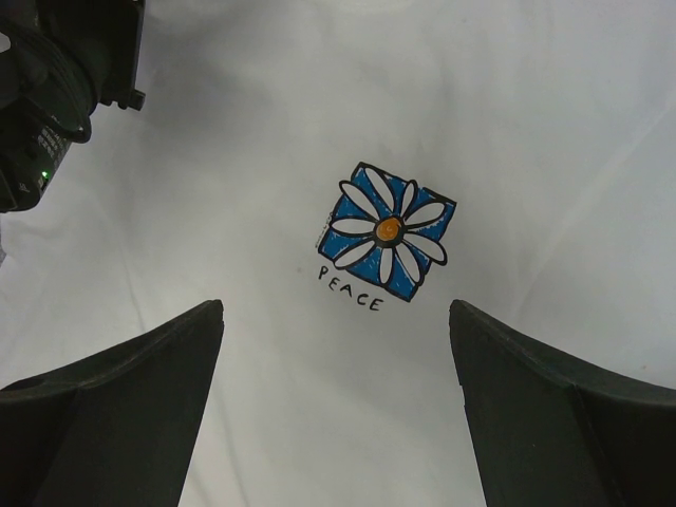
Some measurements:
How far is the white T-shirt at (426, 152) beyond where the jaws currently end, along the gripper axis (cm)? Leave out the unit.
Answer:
12.9
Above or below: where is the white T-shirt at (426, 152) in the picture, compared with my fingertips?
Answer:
above
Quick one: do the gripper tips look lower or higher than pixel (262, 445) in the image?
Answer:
higher
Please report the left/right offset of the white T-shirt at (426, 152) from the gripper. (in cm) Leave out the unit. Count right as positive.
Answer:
5.4
